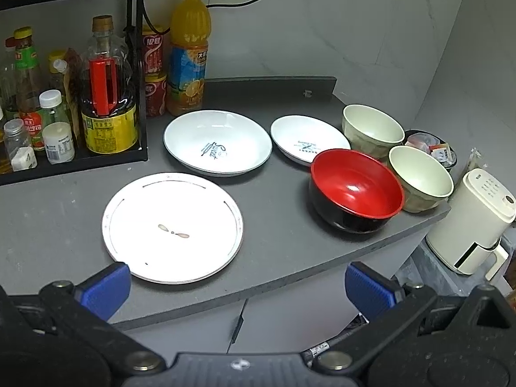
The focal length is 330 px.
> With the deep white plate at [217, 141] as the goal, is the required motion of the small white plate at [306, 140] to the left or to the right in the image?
left
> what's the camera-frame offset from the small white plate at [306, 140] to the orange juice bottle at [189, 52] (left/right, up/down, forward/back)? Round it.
left 24 cm; up 16 cm; back 10 cm
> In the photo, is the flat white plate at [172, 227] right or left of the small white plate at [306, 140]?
left
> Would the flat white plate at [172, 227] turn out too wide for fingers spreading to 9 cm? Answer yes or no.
yes
